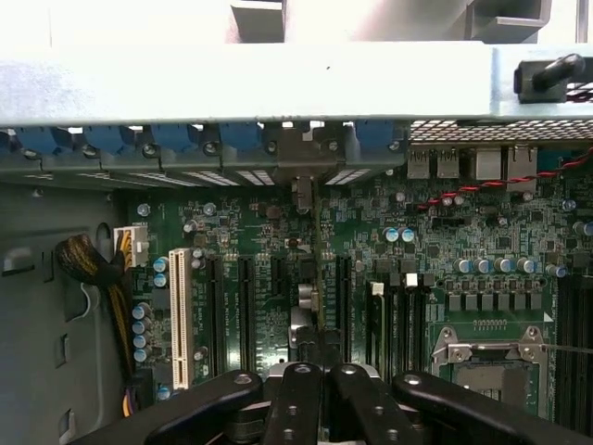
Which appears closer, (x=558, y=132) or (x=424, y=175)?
(x=558, y=132)

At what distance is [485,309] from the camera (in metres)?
0.226

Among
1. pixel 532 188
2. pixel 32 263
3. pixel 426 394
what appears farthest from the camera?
pixel 532 188

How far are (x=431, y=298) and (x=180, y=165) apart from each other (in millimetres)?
181

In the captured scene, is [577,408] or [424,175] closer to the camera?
[424,175]

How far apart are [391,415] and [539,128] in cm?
15.3

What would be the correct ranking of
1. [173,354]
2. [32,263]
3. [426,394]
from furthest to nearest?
[173,354] > [32,263] > [426,394]

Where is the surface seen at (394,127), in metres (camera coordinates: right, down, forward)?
(0.032, -0.033, 0.119)

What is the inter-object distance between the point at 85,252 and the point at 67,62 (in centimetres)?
10.8

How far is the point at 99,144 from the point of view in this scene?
0.362 ft

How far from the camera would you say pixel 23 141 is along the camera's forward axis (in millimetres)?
110

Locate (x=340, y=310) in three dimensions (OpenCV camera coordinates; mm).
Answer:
(28, 53, 231)

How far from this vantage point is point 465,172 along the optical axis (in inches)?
8.51

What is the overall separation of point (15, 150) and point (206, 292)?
0.446ft

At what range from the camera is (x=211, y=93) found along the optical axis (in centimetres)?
8.0

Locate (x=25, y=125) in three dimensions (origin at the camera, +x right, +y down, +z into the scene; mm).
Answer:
(-61, -23, 82)

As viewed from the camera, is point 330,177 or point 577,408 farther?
point 577,408

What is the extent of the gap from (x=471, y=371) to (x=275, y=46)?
0.235 m

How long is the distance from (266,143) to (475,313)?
0.620 ft

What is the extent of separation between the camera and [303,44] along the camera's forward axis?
8.0cm

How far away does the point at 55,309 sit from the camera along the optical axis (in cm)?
17.1

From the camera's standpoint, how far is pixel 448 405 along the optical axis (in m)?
0.089

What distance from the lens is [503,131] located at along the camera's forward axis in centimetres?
17.0
